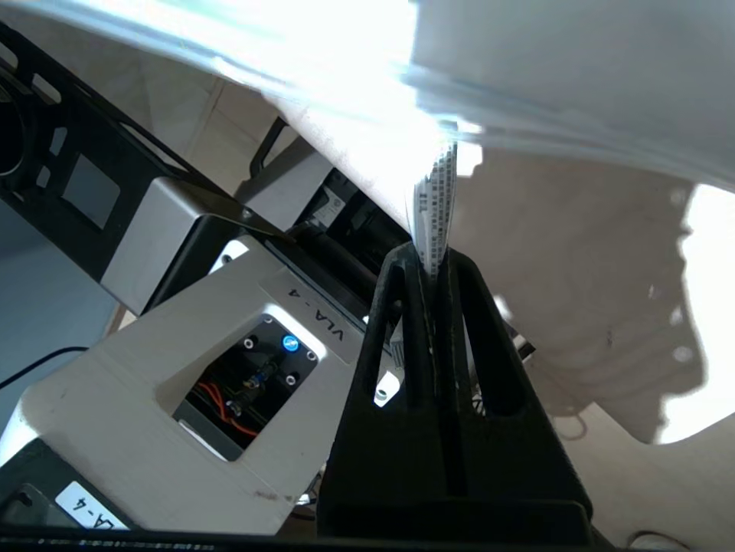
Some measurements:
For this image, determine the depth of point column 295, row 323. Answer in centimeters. 40.1
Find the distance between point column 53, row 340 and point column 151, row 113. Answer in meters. 0.578
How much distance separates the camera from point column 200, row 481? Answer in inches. 10.1
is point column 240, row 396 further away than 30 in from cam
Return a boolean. false
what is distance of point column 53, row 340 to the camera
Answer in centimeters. 114.5
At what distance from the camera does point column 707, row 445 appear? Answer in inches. 41.0
